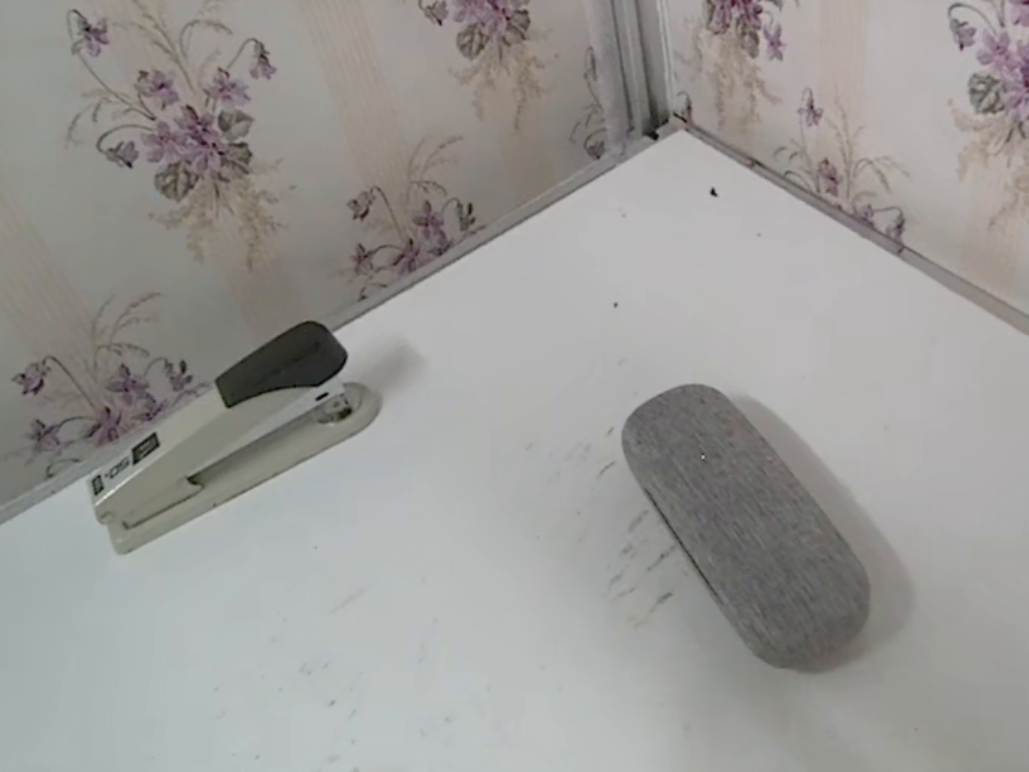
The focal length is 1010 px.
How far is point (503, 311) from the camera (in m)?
0.645
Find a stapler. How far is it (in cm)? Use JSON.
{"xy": [280, 412], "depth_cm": 56.0}
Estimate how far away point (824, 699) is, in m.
0.437
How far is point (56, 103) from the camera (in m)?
0.574
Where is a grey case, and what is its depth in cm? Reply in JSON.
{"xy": [779, 567], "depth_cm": 44.2}
